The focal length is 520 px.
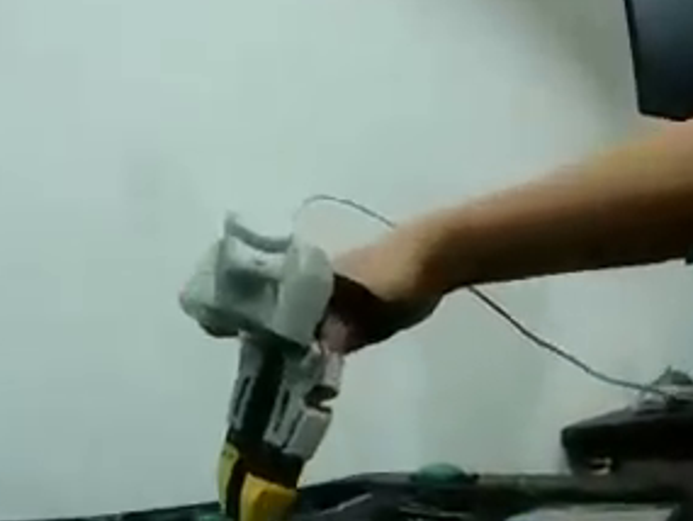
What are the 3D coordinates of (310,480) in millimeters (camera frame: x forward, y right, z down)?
(731, -58, 332)

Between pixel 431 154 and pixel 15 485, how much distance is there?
993mm

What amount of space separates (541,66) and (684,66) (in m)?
1.301

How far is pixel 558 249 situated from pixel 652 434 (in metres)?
1.120

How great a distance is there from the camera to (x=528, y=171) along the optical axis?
1.410 metres

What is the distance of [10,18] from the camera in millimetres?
563

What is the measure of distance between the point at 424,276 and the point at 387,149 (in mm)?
734

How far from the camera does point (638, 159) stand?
26.5 cm

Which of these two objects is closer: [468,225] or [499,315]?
[468,225]

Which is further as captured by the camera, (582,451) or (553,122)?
(553,122)

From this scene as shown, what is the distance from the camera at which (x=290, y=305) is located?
28.1 cm

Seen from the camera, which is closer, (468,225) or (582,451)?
(468,225)

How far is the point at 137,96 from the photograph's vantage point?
0.691m

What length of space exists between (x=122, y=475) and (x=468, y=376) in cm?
71.5

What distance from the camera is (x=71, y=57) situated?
0.627m

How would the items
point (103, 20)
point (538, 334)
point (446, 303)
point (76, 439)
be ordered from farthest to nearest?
1. point (538, 334)
2. point (446, 303)
3. point (103, 20)
4. point (76, 439)

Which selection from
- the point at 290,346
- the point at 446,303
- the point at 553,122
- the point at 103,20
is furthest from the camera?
the point at 553,122

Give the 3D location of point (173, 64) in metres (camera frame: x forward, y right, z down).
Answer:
(0.744, -0.272, -0.314)

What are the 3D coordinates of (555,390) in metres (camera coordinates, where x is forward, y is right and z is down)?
(1.276, 0.563, 0.342)

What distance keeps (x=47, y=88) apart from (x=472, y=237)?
60.7 cm

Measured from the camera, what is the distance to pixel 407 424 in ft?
2.914

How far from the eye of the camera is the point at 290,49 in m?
0.920

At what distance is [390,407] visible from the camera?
0.870 m
